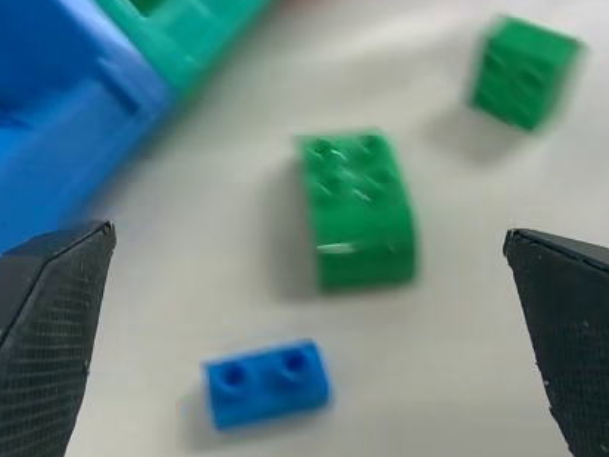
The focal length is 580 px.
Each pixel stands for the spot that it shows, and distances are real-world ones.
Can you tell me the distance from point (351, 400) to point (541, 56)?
0.455 ft

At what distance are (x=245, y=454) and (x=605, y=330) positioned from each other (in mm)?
103

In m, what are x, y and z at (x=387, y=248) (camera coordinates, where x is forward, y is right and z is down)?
(0.177, 0.024, 0.006)

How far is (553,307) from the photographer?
0.091 metres

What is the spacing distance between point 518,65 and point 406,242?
0.294ft

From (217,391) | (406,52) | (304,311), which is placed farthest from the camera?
(406,52)

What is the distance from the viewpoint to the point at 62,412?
7.6 cm

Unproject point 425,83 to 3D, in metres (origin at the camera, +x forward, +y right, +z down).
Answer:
(0.254, 0.052, -0.063)

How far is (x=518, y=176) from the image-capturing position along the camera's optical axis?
215mm

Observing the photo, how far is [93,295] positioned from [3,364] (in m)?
0.030

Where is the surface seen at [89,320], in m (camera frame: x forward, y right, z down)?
(0.087, -0.033, 0.014)

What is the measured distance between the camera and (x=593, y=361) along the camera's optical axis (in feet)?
0.261

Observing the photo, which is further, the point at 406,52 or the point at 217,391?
the point at 406,52

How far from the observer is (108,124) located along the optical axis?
7.35 inches

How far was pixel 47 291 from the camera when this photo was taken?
71 millimetres

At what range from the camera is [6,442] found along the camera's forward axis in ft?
0.201

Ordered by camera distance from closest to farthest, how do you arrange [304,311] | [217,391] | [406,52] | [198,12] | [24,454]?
[24,454]
[217,391]
[304,311]
[198,12]
[406,52]

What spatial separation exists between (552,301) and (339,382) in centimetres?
8.5

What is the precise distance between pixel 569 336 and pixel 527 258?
0.69 inches

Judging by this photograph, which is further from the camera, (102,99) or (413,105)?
(413,105)

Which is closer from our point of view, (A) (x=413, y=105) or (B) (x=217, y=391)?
(B) (x=217, y=391)

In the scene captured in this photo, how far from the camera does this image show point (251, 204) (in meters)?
0.213

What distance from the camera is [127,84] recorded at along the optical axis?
190 millimetres
